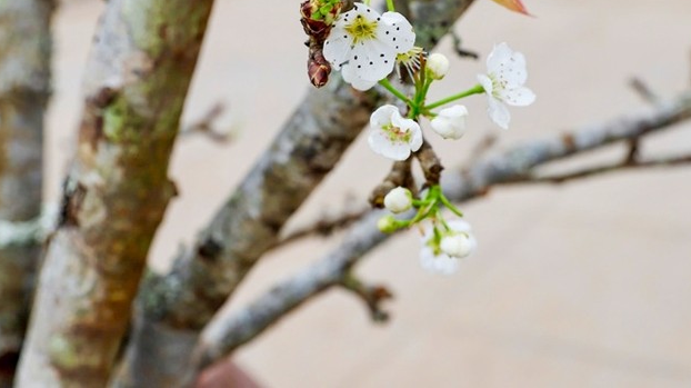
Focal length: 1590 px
At what distance from the camera does the white blossom seen at 367,45 appear?
[a] 20 inches
[b] 37 inches
[a]
distance from camera to the cluster of white flowers seen at 397,47?
[a] 20 inches
[b] 7 inches
[c] 12 inches
[a]
What's the depth of the surface at 66,285 in this frame?
[a] 34 inches
[b] 68 inches
[c] 17 inches
[a]
Distance from camera to the surface at 408,249: does it exceed 50 inches?
[a] No
[b] Yes
[b]
From the camera's point of view, is the surface at 539,197 or the surface at 247,222 farther away?
[a] the surface at 539,197
[b] the surface at 247,222
[a]
Please estimate how far the surface at 408,249 lies from the white blossom seen at 367,45.
[a] 69 inches
[b] 44 inches
[a]
Distance between the cluster of white flowers seen at 397,47 and the surface at 247,222 please
[a] 15 inches
[b] 4 inches
[c] 8 inches
[a]
distance from the surface at 539,197 to the surface at 66,285?
[a] 167 inches
[b] 42 inches
[c] 105 inches
[d] 66 inches
[d]
